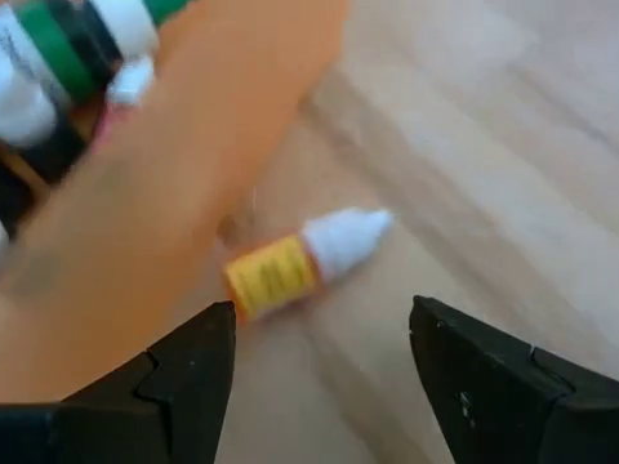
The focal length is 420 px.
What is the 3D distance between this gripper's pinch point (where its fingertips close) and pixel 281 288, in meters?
0.01

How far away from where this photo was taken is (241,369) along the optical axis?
0.12 m

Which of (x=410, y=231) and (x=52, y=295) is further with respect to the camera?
(x=410, y=231)

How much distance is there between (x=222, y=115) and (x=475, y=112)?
0.305ft

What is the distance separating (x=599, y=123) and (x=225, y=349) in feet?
0.49

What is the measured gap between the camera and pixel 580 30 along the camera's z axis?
0.17 meters

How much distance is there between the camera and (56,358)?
92 mm

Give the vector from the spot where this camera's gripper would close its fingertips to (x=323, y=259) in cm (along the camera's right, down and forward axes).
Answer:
(0.1, -1.3, 0.8)

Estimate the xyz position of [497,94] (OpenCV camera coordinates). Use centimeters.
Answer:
(6.9, -5.1, 15.9)

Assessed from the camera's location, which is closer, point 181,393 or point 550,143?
point 181,393

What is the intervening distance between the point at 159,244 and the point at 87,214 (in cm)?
2.3

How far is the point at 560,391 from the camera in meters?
0.06

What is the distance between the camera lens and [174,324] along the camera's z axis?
0.388 feet

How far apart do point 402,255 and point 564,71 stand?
102mm

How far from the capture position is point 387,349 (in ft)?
0.39

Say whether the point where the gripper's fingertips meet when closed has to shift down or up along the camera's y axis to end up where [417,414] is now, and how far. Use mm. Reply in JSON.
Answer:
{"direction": "down", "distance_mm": 28}

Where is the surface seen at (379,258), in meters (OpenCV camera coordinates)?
(0.021, 0.008, 0.130)

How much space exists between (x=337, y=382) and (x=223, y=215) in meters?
0.06

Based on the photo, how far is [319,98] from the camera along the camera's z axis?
0.16 meters

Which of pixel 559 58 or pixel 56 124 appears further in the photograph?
pixel 559 58

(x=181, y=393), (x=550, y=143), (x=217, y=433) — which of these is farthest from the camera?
(x=550, y=143)

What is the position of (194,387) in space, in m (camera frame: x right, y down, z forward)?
(-0.020, 0.027, 0.070)

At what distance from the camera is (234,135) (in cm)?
12.4

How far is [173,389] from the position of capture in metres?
0.06

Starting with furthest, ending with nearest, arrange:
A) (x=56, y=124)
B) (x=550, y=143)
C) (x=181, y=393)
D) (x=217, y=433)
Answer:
(x=550, y=143)
(x=56, y=124)
(x=217, y=433)
(x=181, y=393)

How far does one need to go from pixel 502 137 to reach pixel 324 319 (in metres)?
0.09

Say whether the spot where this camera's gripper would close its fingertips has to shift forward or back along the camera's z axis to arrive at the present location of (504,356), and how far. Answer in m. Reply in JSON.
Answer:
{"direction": "back", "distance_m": 0.037}
